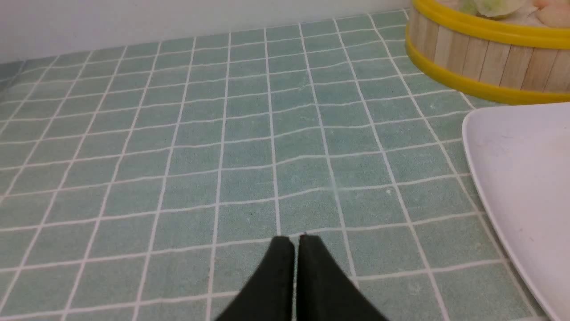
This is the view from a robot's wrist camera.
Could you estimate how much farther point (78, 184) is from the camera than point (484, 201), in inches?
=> Roughly 3.1 inches.
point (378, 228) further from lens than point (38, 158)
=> No
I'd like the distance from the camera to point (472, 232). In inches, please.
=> Approximately 10.9 inches.
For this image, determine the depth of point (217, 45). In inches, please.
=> Roughly 20.8 inches from the viewpoint.
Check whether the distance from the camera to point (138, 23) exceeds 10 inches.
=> Yes
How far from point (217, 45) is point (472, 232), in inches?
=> They're about 15.4 inches apart.
